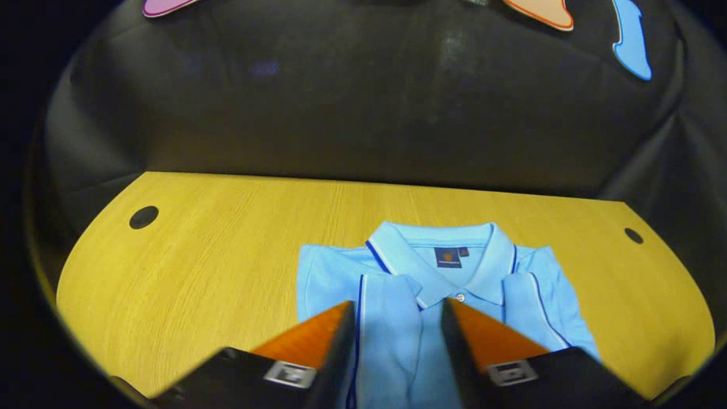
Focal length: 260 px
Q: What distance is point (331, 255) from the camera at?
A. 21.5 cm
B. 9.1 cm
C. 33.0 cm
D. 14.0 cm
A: A.
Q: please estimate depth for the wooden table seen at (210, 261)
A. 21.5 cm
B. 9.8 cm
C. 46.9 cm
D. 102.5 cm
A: A.
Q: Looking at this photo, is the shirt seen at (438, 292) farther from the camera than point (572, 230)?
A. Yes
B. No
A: B.
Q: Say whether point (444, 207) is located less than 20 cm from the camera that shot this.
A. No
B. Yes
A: A.
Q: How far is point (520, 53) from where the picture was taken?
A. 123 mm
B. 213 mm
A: B.
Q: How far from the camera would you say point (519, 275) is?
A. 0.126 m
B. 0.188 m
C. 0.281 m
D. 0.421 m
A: B.
